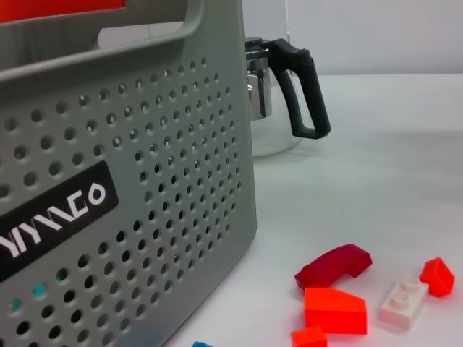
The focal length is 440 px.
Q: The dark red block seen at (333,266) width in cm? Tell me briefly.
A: Just about 1.8 centimeters.
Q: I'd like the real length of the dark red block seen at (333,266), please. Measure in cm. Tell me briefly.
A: About 5.1 centimeters, I think.
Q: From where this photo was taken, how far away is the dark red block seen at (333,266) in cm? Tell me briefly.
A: Close to 27.2 centimeters.
